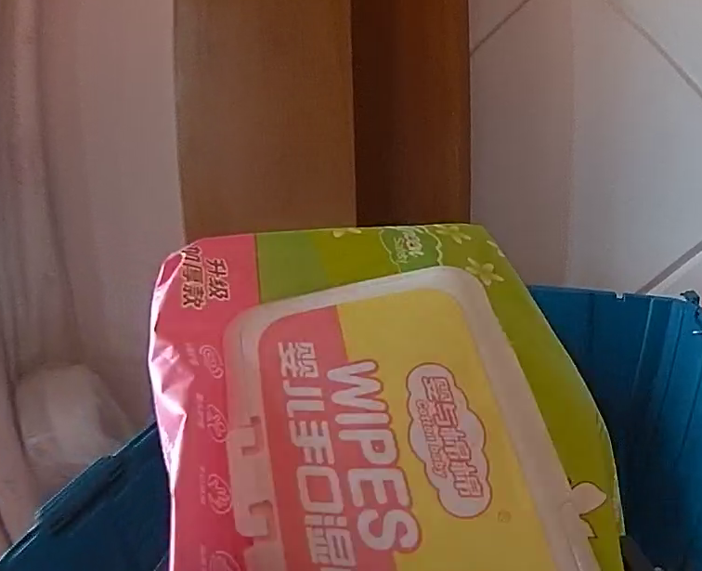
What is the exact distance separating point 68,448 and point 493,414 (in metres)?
1.175

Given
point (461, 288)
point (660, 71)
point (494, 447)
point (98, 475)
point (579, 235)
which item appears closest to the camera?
point (494, 447)

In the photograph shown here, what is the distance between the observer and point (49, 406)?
42.39 inches

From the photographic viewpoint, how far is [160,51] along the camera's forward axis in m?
1.036

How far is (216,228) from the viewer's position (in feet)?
2.729

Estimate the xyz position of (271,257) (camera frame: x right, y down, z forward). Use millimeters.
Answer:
(-20, -7, 145)

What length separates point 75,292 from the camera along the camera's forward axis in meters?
1.312

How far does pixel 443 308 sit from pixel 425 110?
0.626 meters

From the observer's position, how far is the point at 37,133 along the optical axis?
1168 millimetres

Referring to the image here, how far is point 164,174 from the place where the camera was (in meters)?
1.102

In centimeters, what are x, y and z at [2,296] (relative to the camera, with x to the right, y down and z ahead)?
(-78.8, -0.9, 112.2)

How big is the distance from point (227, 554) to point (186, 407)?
0.104 ft

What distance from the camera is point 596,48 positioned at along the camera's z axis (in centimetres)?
67.7

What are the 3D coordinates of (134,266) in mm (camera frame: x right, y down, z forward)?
(-477, -56, 1201)

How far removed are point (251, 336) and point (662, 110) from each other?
2.386ft

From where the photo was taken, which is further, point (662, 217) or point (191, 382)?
point (662, 217)

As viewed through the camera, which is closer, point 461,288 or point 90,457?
point 461,288

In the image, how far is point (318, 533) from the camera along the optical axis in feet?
0.310

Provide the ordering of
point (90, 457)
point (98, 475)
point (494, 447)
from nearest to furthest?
point (494, 447)
point (98, 475)
point (90, 457)

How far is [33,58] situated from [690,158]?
52.02 inches

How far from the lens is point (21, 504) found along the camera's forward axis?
1.053 m

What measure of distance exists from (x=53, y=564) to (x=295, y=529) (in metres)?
0.203

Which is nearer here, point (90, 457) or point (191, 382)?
point (191, 382)
